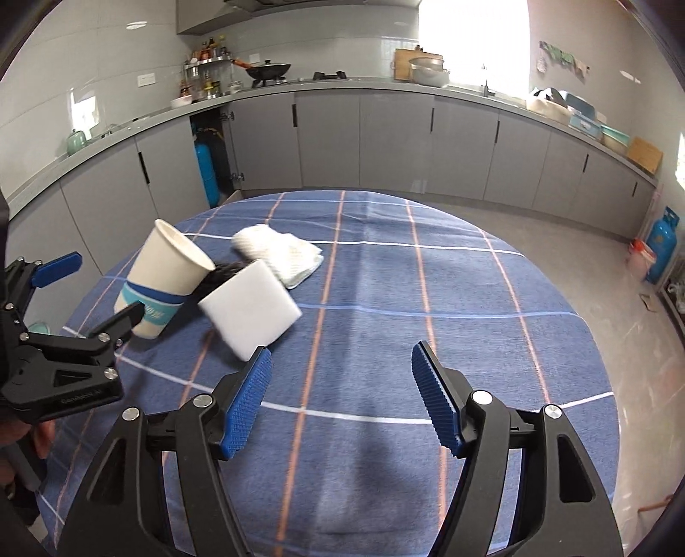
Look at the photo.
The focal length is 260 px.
Tell me how far into the scene pixel column 530, row 208 sits, measured from the camera.
Answer:
1.525 m
the depth at pixel column 520, row 318?
Answer:
0.195 m
Pixel column 357, row 437 — depth?
Answer:
0.142 m
For this image, determine the depth of pixel column 348, row 323.
Answer:
0.210 m
camera to pixel column 355, row 323 distance pls
Answer:
0.209 m
